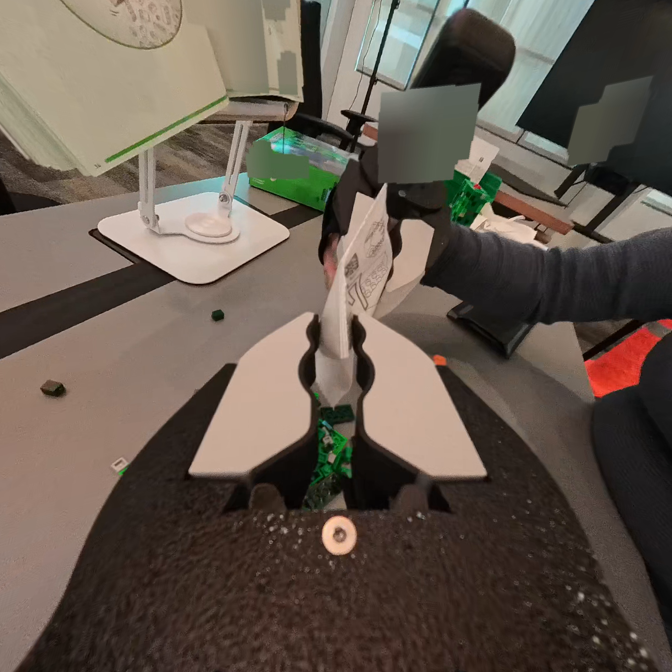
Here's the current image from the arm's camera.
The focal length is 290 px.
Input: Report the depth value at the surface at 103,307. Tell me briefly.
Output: I'd estimate 28.2 centimeters.
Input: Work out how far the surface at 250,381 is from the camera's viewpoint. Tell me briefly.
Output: Somewhere near 8.7 centimeters.
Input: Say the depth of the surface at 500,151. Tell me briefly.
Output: Roughly 343.2 centimeters.
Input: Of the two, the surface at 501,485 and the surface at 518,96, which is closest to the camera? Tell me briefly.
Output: Closer: the surface at 501,485
